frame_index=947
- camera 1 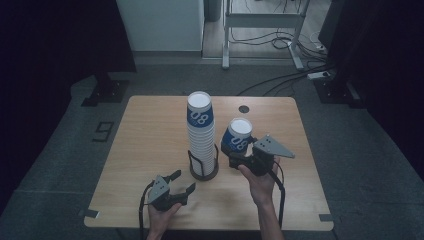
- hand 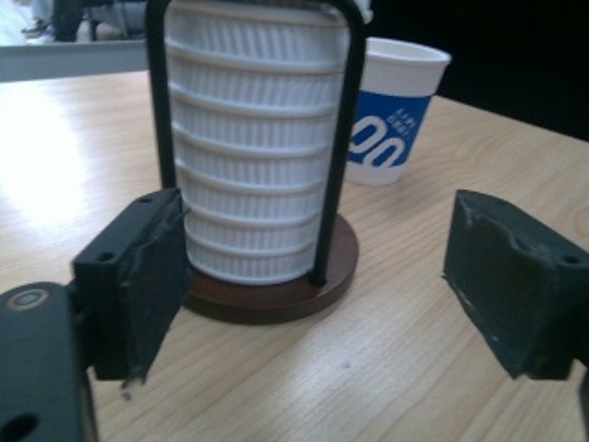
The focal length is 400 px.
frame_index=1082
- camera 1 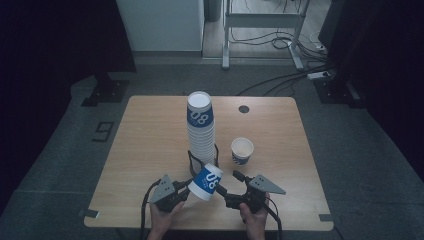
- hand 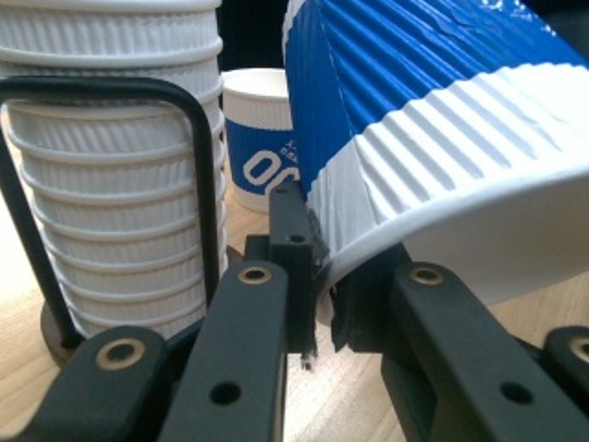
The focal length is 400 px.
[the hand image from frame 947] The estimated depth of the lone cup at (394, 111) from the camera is 10.2 inches.
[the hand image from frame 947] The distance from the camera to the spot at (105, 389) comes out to 5.5 inches.
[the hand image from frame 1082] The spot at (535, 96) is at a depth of 2.9 inches.
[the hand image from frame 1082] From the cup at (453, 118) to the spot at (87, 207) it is 4.7 inches.
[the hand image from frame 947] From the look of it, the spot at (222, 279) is 6.9 inches from the camera.
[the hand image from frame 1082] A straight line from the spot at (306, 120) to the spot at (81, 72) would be 2.6 inches long.
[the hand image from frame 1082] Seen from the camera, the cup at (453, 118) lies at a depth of 3.0 inches.
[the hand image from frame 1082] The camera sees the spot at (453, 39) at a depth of 3.3 inches.
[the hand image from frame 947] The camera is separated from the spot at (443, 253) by 9.0 inches.
